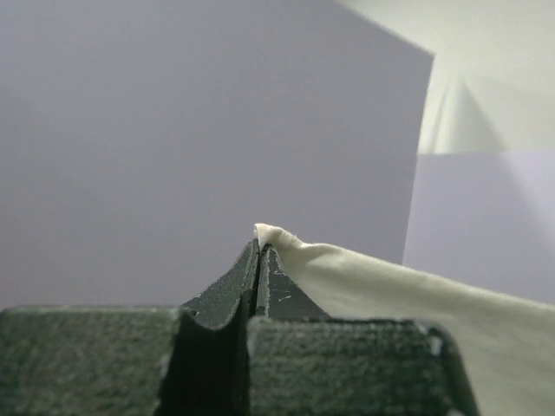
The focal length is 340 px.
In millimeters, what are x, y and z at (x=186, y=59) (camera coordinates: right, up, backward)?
(-184, 307, -686)

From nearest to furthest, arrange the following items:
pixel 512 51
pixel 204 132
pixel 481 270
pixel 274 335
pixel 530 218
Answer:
pixel 274 335 → pixel 204 132 → pixel 530 218 → pixel 481 270 → pixel 512 51

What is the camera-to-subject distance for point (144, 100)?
0.67 m

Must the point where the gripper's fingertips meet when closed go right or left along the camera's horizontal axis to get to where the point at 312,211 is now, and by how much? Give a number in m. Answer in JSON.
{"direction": "right", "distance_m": 0.102}

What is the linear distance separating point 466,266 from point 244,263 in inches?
38.83

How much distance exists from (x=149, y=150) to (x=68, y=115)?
0.15 m

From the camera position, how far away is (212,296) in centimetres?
8.6

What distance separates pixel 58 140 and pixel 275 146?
446mm

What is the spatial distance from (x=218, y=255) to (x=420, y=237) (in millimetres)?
649

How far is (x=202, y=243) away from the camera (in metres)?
0.77

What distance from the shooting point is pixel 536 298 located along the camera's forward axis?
2.578ft

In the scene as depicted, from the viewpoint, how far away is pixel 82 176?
0.64 m

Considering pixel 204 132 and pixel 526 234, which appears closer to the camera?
pixel 204 132

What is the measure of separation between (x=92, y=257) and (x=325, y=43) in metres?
0.72

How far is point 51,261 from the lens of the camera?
2.102ft

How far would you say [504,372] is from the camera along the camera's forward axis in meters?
0.24

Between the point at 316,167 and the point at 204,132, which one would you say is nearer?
the point at 204,132

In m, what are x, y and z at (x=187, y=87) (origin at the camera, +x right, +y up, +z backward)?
(-0.183, 0.254, -0.698)

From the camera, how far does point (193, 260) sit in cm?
76.9

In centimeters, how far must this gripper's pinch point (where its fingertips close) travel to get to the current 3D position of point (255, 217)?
67.7

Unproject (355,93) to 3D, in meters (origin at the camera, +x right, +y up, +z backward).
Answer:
(0.211, 0.313, -0.905)

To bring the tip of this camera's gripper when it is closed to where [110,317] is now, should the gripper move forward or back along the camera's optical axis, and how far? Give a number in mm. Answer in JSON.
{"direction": "back", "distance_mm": 115}

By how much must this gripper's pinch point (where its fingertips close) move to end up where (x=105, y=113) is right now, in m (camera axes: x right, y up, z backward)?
(-0.318, 0.200, -0.489)

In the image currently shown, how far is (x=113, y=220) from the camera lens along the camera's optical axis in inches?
26.64

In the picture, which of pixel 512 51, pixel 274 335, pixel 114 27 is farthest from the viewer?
pixel 512 51

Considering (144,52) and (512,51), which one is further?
(512,51)

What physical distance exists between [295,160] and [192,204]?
0.908ft
